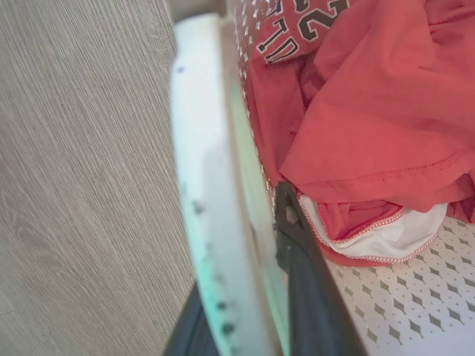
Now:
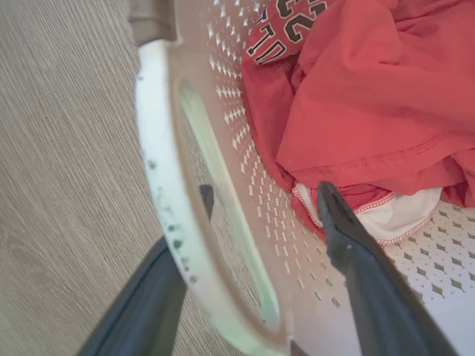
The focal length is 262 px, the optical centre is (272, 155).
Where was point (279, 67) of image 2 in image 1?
[288, 68]
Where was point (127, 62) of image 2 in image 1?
[144, 55]
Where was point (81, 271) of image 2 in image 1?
[88, 254]
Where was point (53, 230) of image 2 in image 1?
[63, 214]
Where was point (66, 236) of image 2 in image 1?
[75, 220]
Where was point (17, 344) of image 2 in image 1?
[19, 327]
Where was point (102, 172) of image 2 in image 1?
[114, 159]
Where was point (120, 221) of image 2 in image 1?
[129, 207]
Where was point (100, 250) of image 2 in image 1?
[108, 234]
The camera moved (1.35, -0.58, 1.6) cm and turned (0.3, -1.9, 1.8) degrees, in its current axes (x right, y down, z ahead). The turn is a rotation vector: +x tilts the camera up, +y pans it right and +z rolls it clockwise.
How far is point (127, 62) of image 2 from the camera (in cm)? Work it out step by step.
Match in image 1: (144, 55)
Lens distortion: small
With the camera's turn undone = (144, 55) rotated by (-0.3, 1.9, -1.8) degrees = (152, 62)
Shift in x = 152 - 127 = 25 px
Pixels from centre = 152 - 272 = -120 px
Depth = (focal length * move right - pixels from centre * move ahead) / shift = (262 * 1.35 - (-120) * 1.6) / 25 = (353.7 - (-192)) / 25 = 545.7 / 25 = 21.8 cm
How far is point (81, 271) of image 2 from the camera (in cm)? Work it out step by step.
Match in image 1: (88, 254)
Lens distortion: too large to triangulate
Depth ~ 26.0 cm
